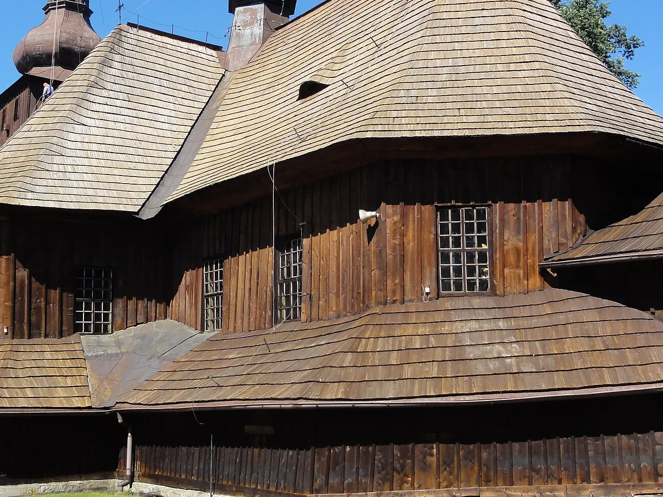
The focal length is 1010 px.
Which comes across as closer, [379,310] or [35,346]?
[379,310]

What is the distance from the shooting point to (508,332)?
15770 millimetres

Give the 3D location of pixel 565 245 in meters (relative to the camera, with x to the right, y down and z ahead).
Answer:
(3.85, -0.05, 16.93)

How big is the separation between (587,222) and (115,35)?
15.4 metres

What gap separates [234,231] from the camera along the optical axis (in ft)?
70.2

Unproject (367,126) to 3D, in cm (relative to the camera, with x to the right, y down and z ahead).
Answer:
(60, -204, 1690)

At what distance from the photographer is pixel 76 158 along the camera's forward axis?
2355 centimetres

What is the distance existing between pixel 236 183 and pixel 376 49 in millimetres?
3891

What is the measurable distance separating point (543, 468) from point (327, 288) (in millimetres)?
5119

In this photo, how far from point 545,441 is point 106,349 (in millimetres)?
10939

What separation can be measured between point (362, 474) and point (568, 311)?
4.06 meters

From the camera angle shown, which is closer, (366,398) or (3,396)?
(366,398)

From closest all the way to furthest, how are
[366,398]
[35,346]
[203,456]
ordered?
[366,398] < [203,456] < [35,346]

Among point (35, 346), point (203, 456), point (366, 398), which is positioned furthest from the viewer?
point (35, 346)

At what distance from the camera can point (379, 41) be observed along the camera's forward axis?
20391 millimetres

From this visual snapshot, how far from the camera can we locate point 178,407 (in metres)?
18.2

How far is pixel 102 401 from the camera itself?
20907 mm

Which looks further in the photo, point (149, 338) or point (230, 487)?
point (149, 338)

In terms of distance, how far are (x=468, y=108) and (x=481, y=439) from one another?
5.58m

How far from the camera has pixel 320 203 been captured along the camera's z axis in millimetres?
18728

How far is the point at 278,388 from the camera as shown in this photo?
16.1 meters

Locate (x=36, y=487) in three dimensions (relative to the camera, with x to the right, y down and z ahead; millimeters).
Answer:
(-5898, 4766, 20154)

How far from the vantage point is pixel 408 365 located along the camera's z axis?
15.4 m
